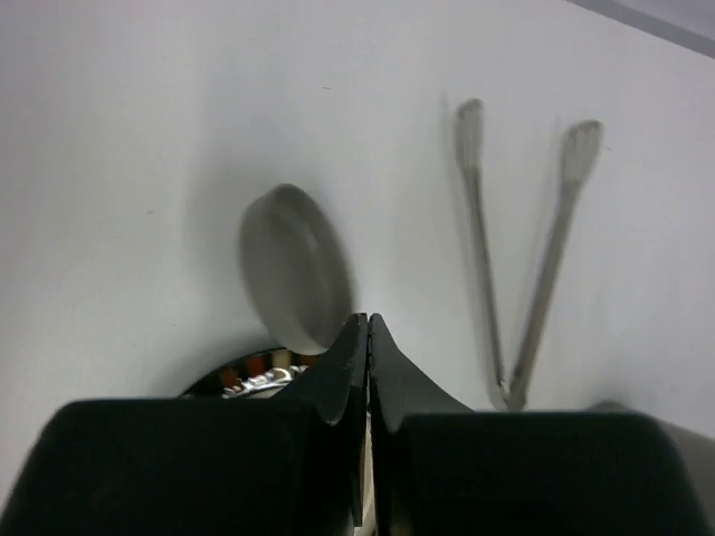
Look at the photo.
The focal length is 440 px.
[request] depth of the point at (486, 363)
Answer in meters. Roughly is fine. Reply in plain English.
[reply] About 0.38 m from the camera.
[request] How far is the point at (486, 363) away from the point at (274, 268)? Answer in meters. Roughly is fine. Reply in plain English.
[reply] Looks like 0.21 m.
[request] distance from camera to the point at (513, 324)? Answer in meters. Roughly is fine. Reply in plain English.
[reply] 0.39 m from the camera.
